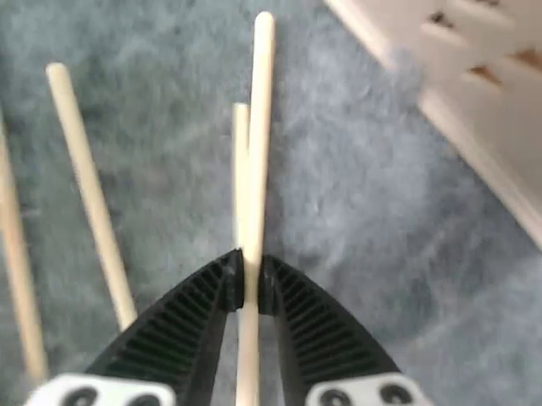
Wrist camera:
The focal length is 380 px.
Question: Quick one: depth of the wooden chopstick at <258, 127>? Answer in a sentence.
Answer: The wooden chopstick at <258, 127> sits about 13.1cm away.

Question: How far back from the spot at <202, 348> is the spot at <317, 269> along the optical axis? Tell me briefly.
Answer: 5.2cm, approximately.

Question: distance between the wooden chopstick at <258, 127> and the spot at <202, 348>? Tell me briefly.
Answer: 7.4cm or so.

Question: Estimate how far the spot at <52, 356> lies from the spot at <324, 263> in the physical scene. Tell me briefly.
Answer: Best guess: 10.7cm.

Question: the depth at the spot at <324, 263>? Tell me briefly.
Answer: Estimated at 14.1cm.

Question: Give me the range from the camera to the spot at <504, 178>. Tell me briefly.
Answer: Roughly 13.2cm.

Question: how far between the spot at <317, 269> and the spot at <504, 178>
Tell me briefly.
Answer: Somewhere around 7.1cm.

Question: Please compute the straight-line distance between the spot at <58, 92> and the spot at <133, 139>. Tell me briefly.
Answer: 2.8cm

